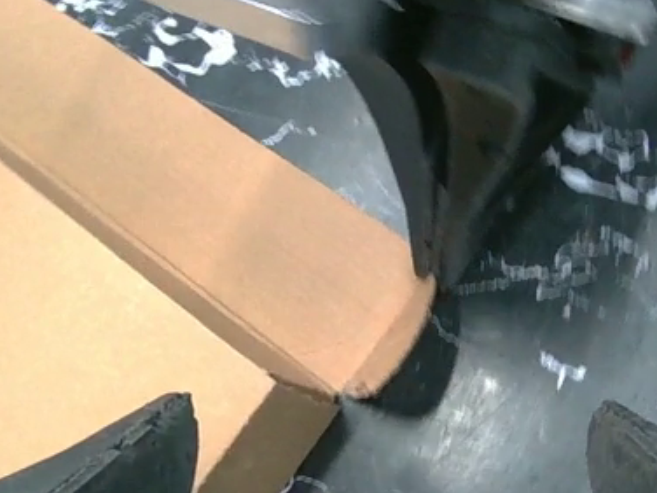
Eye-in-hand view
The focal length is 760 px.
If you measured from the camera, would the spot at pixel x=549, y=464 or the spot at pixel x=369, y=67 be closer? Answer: The spot at pixel x=369, y=67
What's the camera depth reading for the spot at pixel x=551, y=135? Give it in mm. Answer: Approximately 234 millimeters
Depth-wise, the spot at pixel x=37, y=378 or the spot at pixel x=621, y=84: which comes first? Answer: The spot at pixel x=37, y=378
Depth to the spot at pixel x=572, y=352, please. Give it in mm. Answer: Approximately 247 millimeters
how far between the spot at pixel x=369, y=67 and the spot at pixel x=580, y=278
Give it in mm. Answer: Approximately 120 millimeters
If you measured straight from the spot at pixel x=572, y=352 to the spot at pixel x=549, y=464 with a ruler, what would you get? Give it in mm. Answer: Approximately 38 millimeters
